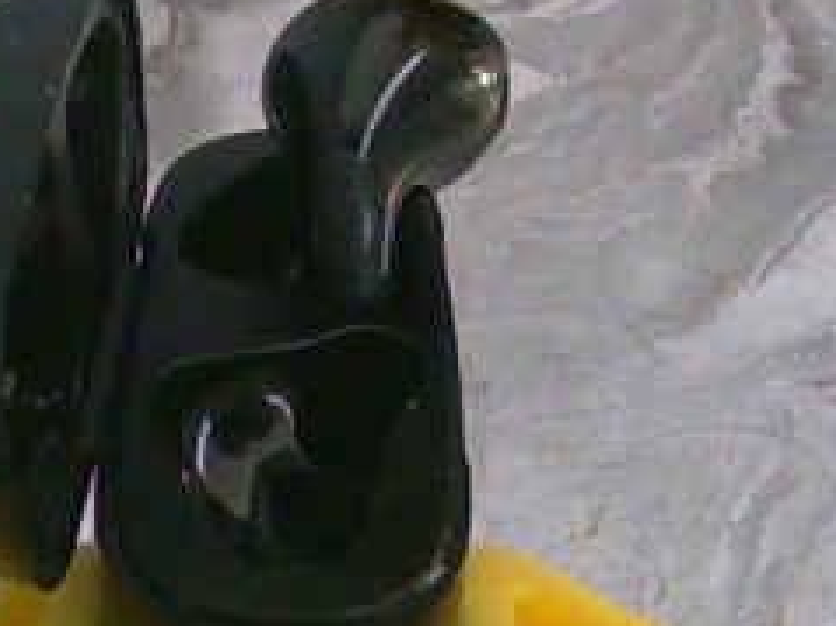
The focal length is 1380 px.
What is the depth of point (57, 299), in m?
0.074
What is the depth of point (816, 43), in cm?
50.9
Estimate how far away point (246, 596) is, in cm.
6.7
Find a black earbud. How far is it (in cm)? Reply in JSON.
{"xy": [386, 78], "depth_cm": 8.7}
